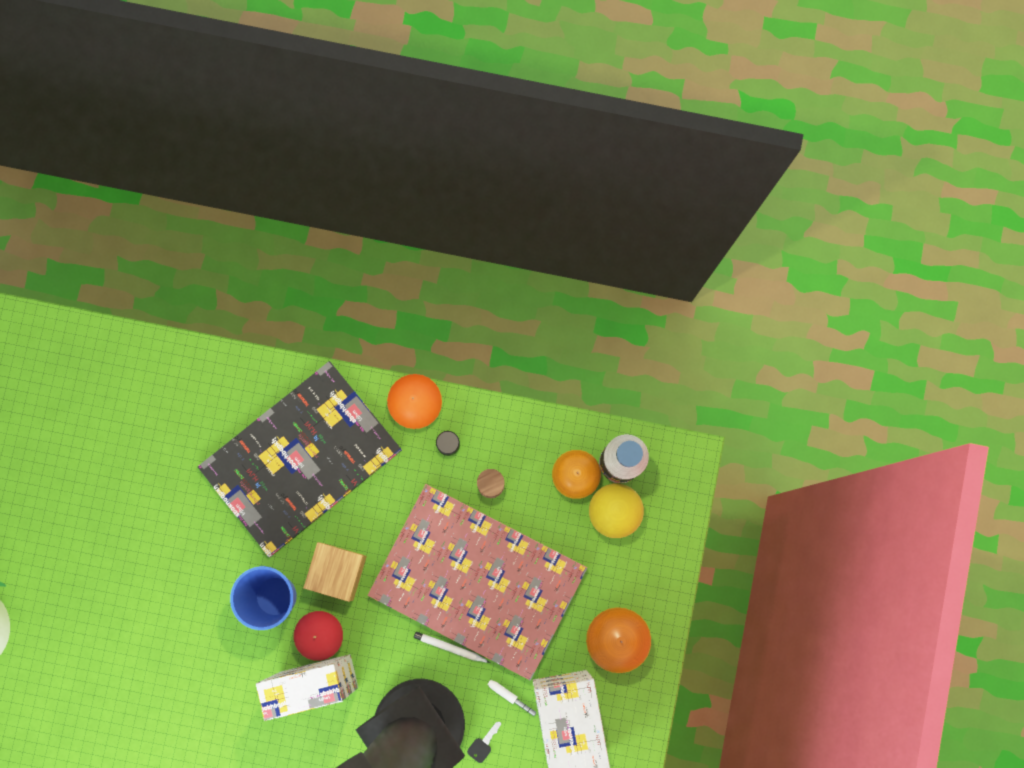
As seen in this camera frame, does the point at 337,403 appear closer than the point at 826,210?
Yes

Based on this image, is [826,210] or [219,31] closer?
[219,31]

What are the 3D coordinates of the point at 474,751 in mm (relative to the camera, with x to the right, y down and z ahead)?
(-46, 448, 1863)

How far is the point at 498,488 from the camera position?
1.853 m

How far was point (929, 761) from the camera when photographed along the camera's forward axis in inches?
61.75

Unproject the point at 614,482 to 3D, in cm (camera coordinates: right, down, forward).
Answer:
(12.8, 12.3, 190.5)

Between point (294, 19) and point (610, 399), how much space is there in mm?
948

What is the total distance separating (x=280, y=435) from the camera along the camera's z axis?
6.224 feet

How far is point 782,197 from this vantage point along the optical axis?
2.899 metres

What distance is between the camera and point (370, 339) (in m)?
2.863

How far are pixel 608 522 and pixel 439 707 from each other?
11.85 inches

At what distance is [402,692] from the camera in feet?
6.035

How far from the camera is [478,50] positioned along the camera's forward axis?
2.930 metres

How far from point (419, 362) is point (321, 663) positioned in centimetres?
111.9

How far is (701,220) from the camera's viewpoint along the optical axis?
2249 millimetres

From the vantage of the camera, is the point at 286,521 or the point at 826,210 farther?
the point at 826,210

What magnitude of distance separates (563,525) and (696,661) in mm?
994
